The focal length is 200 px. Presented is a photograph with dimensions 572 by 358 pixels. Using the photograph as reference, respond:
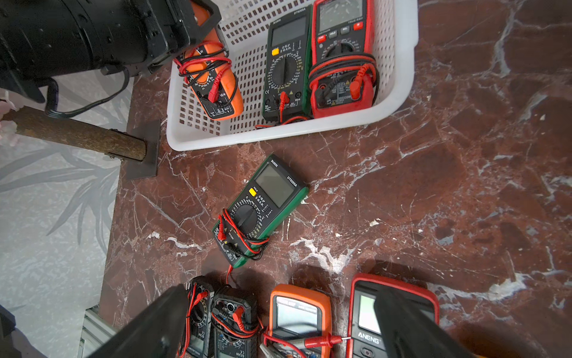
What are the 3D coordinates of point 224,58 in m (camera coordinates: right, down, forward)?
(-0.066, -0.139, 0.245)

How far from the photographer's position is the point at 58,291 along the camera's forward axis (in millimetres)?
548

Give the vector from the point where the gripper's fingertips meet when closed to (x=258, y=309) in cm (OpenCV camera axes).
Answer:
(-3.4, 14.9, 23.8)

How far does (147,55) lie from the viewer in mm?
224

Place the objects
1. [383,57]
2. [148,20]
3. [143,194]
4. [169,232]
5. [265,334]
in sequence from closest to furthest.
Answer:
1. [148,20]
2. [383,57]
3. [265,334]
4. [169,232]
5. [143,194]

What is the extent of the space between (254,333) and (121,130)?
0.716 metres

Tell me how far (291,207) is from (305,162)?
0.242 feet

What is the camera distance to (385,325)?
0.290 ft

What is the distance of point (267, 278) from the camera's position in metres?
0.333

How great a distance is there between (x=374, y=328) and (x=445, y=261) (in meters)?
0.109

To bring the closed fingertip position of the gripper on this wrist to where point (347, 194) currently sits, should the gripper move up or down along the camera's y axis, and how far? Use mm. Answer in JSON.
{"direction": "up", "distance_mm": 32}

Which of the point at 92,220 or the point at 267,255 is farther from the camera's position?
the point at 92,220

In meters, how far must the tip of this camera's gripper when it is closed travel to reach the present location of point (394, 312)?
0.048

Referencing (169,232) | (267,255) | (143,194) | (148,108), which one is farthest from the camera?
(148,108)

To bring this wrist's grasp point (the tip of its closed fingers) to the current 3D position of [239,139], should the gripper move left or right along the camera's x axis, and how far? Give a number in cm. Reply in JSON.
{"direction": "left", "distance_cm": 5.2}

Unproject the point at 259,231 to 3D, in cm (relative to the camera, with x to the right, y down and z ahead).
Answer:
(-3.0, 7.3, 31.0)

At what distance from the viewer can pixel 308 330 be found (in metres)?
0.252

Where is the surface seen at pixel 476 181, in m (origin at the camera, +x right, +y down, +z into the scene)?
(0.223, 0.001, 0.227)

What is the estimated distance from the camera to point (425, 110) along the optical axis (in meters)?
0.259

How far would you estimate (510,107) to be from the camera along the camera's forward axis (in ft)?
0.727

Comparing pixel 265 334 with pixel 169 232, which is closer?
pixel 265 334

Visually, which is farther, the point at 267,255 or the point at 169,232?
the point at 169,232

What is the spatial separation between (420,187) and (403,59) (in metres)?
0.145

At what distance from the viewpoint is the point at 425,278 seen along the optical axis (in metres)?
0.237

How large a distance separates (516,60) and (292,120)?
0.858ft

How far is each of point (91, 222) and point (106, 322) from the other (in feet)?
0.881

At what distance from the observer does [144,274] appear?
1.597 ft
